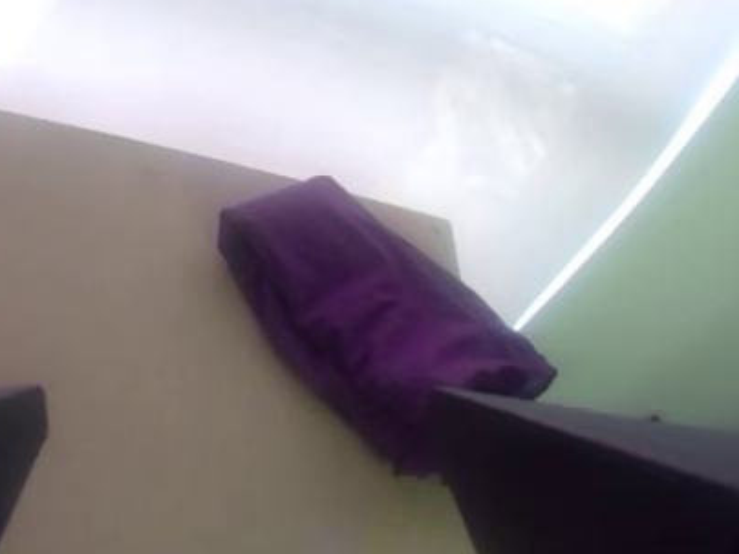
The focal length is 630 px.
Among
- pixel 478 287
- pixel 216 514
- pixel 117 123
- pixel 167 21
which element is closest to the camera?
pixel 216 514

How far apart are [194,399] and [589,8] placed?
1.811 feet

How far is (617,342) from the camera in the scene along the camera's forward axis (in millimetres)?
1088

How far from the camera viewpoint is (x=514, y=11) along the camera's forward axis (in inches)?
23.99

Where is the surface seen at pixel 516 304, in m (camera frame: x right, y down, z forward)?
(0.237, 0.045, 0.990)

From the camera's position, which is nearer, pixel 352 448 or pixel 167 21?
pixel 352 448

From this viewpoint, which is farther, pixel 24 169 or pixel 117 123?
pixel 117 123

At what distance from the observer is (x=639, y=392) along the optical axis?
48.85 inches

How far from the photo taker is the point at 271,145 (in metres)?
0.72

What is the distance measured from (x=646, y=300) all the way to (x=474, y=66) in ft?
1.84

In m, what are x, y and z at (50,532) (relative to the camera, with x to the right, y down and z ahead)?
(-0.189, 0.163, 0.329)

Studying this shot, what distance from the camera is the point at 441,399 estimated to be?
0.11 meters

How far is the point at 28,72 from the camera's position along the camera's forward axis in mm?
610

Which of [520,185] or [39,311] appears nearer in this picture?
[39,311]

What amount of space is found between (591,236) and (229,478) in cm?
65.9

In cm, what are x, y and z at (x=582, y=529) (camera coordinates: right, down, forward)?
(2.7, 3.1, 7.0)

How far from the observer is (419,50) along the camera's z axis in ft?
2.10

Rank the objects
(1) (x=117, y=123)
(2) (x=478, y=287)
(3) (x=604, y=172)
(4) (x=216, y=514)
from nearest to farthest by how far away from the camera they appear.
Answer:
(4) (x=216, y=514) → (1) (x=117, y=123) → (3) (x=604, y=172) → (2) (x=478, y=287)

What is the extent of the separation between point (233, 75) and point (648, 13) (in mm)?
473

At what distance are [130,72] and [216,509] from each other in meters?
0.48

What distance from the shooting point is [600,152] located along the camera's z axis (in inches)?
29.85

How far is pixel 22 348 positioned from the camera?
393 millimetres

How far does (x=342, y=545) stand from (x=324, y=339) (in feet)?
0.50
